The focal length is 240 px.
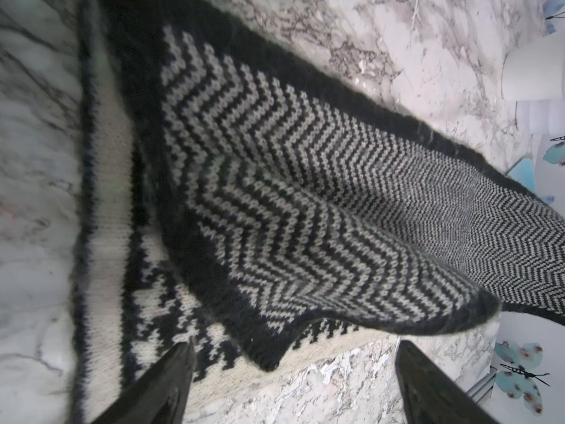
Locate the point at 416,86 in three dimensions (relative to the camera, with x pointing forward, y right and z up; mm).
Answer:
(230, 131, 114)

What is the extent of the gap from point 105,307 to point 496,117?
1.706 feet

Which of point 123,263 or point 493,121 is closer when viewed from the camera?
point 123,263

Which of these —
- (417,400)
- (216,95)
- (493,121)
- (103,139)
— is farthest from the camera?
(493,121)

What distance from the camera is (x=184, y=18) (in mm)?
112

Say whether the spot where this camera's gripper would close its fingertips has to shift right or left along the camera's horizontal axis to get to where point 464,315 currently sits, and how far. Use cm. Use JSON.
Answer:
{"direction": "right", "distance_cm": 10.7}

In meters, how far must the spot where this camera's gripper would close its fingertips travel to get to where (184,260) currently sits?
0.067

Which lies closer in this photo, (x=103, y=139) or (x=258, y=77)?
(x=103, y=139)

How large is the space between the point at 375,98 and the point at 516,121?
1.350 feet

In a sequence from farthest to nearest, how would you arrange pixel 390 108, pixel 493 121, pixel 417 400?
pixel 493 121
pixel 390 108
pixel 417 400

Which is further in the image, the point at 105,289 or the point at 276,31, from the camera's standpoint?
the point at 276,31

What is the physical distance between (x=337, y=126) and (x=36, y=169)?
0.163m

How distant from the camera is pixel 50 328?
0.102 m

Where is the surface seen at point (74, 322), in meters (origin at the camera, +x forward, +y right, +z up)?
(0.107, -0.091, -0.046)

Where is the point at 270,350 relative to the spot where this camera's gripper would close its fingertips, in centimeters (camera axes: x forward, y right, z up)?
(6.7, -1.1, -3.7)

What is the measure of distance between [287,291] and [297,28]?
155 mm

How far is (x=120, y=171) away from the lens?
0.356 feet

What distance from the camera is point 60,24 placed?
0.306ft

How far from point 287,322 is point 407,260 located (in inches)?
3.42

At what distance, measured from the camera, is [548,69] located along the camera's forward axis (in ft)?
1.020

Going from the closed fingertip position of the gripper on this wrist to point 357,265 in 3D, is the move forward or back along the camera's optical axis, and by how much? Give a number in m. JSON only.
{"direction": "forward", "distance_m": 0.038}

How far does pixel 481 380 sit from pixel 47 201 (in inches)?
31.70

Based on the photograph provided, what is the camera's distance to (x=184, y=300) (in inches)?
5.19

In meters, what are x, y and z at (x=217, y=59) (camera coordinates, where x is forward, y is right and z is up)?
(0.122, -0.033, 0.072)

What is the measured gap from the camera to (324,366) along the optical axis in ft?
0.683

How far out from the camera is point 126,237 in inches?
4.45

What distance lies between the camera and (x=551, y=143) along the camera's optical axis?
572 millimetres
